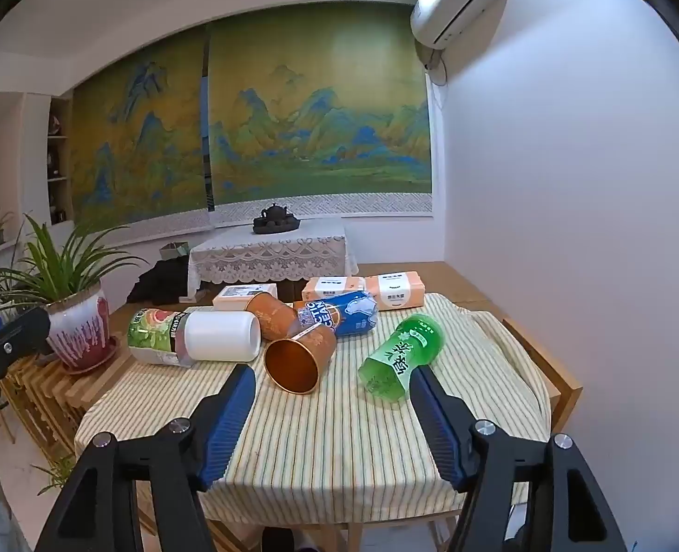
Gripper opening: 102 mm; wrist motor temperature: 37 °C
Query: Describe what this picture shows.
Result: Two black gripper fingers with blue pads reach toward a table with a striped cloth, where several containers and packs lie, in a room with landscape-painted blinds and a potted plant.
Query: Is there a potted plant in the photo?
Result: Yes, there is a potted plant on the left.
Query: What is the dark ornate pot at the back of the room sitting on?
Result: It is sitting on a table covered with a white lace cloth.
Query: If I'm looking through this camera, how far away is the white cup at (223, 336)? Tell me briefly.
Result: From where the picture was taken, the white cup at (223, 336) is about 35.7 centimetres away.
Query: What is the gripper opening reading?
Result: 102 mm
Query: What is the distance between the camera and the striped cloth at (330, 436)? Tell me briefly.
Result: The striped cloth at (330, 436) sits 25.7 centimetres from the camera.
